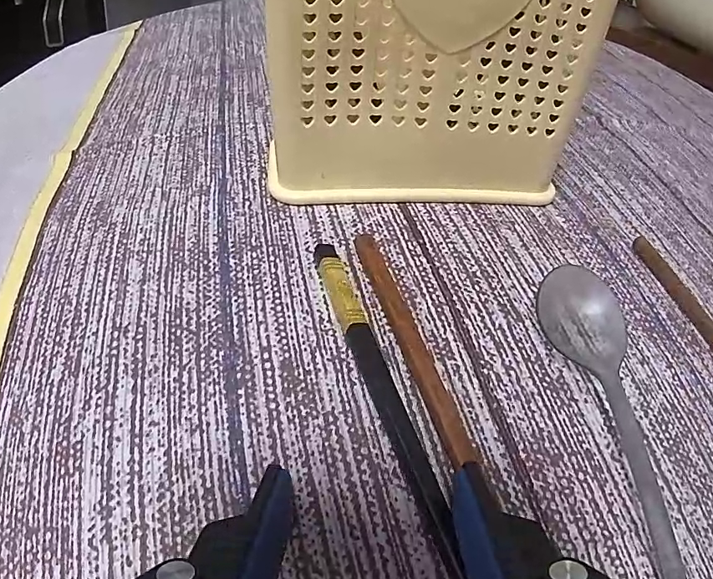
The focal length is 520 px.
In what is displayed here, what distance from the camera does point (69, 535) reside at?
4.27 inches

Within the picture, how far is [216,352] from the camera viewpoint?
0.155 metres

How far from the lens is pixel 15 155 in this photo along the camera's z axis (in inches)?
9.81

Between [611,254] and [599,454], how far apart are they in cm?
10.3

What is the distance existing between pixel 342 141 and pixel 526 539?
0.528ft

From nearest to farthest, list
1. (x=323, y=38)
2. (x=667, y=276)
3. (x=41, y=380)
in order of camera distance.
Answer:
(x=41, y=380) < (x=323, y=38) < (x=667, y=276)

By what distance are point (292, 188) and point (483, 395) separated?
0.385ft

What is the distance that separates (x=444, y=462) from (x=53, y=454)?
0.112 metres

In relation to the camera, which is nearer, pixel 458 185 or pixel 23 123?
pixel 458 185

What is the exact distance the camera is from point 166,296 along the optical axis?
0.172 m

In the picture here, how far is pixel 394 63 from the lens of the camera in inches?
6.88

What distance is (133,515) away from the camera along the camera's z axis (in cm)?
11.5

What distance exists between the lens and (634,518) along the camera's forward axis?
0.119m

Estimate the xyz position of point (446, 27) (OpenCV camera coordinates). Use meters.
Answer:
(0.031, -0.094, 0.163)

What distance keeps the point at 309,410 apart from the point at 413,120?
4.67 inches

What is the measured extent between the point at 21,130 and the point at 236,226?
20.5 centimetres

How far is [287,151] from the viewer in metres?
0.200

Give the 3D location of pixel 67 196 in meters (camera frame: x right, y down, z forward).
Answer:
(-0.138, -0.048, 0.216)

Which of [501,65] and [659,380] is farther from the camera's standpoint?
[501,65]

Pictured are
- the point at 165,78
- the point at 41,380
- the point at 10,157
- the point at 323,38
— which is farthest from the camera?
the point at 165,78

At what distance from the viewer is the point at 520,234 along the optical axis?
209 millimetres

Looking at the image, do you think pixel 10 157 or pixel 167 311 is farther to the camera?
pixel 10 157

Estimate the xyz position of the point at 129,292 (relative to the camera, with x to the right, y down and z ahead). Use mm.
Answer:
(-82, -1, 173)
